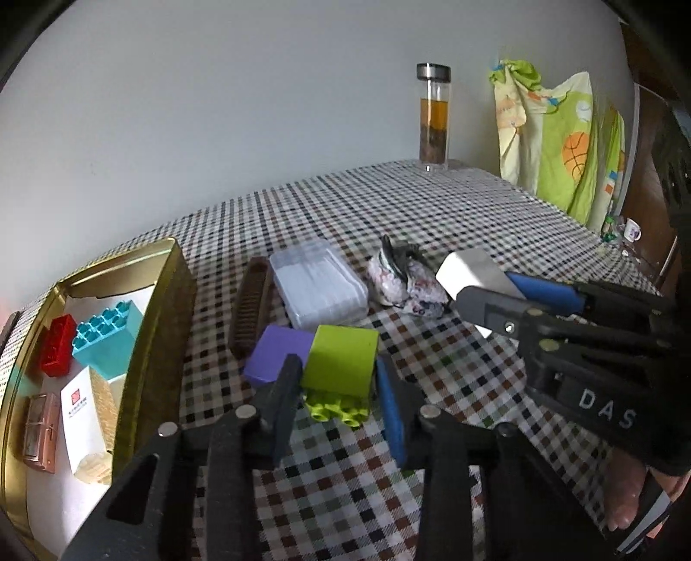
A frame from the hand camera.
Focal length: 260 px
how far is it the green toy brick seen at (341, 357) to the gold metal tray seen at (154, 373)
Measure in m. Close to 0.106 meters.
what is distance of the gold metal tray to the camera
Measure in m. 0.118 meters.
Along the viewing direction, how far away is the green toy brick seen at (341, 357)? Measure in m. Close to 0.118 meters.
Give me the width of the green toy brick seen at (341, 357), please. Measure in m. About 0.030 meters.
